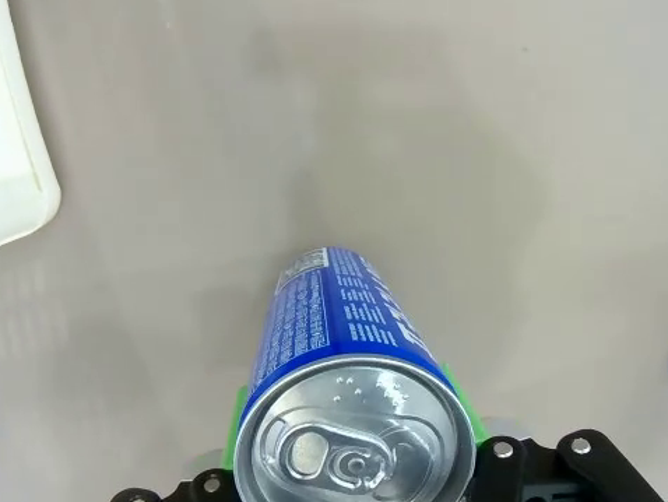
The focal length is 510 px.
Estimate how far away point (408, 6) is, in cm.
19.0
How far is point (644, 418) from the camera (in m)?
0.256
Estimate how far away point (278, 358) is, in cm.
11.0
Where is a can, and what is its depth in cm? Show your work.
Pixel: (357, 450)
Endpoints: (235, 480), (429, 351)
Apparent span = √((429 - 235)² + (480 - 351)²) = 233 px
True span ≈ 4.9 cm
Distance = focal length · true span / apparent span = 510 · 4.9 / 233 = 10.7 cm
